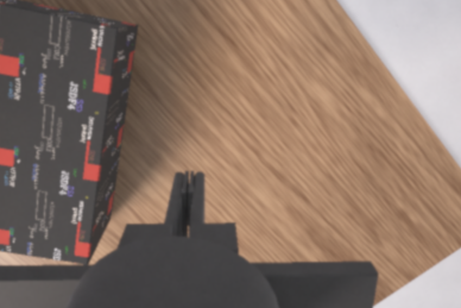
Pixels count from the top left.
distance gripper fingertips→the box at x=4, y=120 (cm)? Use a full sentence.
The gap between the jaw tips and the box is about 11.3 cm.
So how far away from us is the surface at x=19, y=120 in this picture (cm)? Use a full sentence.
The depth of the surface at x=19, y=120 is 18.9 cm.
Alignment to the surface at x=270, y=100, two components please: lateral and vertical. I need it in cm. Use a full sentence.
Before approaching the surface at x=270, y=100, the arm must first move 5.2 cm to the right and 2.1 cm up.
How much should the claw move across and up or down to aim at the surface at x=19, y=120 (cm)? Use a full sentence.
The horizontal and vertical correction to target the surface at x=19, y=120 is 9.5 cm to the left and 2.4 cm up.
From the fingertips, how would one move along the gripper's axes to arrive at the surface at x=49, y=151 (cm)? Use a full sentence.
The three-part move needed to put the fingertips on the surface at x=49, y=151 is 8.1 cm to the left, 0.6 cm up and 3.8 cm forward.
